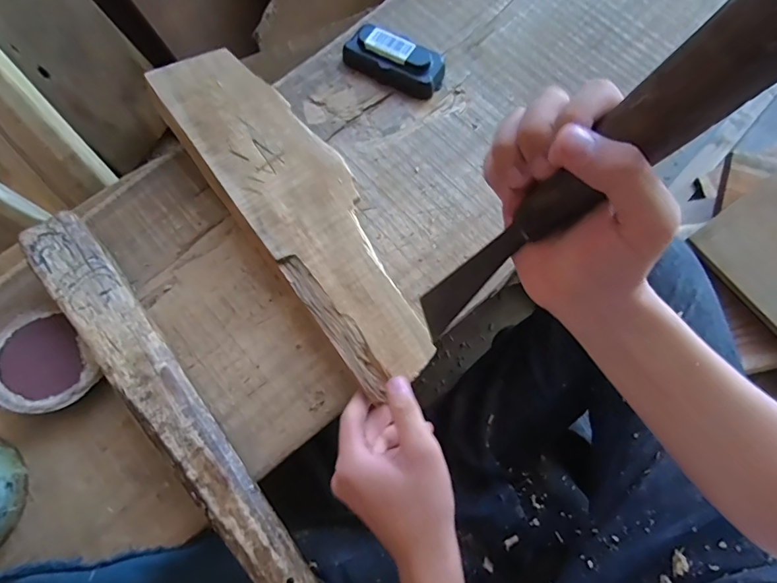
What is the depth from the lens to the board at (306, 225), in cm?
40.2
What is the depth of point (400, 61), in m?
0.470
